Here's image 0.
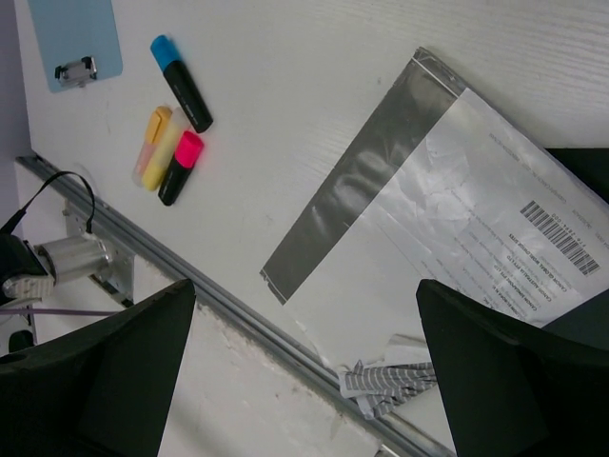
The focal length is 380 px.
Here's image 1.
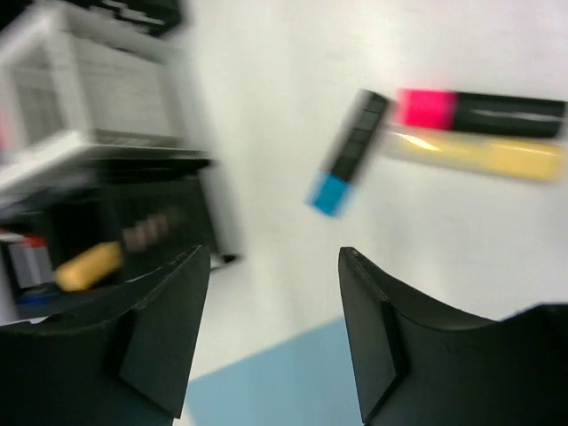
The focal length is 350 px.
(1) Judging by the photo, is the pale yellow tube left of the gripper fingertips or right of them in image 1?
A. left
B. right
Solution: B
